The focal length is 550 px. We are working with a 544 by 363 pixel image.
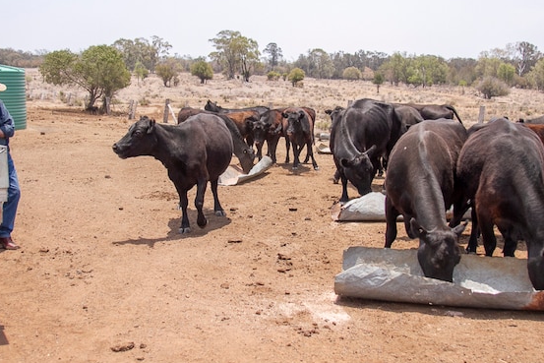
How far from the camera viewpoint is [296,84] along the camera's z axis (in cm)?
6833

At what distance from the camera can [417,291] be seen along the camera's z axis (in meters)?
5.50

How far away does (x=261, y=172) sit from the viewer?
13797mm

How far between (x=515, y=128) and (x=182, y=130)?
5120mm

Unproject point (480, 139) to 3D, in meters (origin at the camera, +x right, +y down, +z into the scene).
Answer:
(2.65, -0.54, 6.99)

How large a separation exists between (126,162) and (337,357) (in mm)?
11637

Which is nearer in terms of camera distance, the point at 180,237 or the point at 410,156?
the point at 410,156

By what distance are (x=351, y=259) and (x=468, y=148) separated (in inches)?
89.6

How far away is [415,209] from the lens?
6.08m

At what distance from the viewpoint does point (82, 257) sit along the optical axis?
736 cm

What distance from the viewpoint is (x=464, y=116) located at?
3520 centimetres

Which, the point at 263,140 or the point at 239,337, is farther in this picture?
the point at 263,140

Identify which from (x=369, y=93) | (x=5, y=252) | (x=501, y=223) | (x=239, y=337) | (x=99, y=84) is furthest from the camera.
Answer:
(x=369, y=93)

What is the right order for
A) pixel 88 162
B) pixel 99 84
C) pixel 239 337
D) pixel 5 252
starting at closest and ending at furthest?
pixel 239 337
pixel 5 252
pixel 88 162
pixel 99 84

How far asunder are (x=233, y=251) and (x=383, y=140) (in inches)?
204

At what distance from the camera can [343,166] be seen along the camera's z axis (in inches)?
392

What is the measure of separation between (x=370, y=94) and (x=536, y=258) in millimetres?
56189

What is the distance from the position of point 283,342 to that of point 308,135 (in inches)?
409

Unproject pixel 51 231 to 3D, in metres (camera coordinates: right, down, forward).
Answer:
(-3.36, 0.76, 8.50)

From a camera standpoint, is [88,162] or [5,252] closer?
[5,252]

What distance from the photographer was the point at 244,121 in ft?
48.7

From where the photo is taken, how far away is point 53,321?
17.4 ft

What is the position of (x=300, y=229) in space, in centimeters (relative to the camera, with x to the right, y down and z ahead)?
(45, 76, 887)
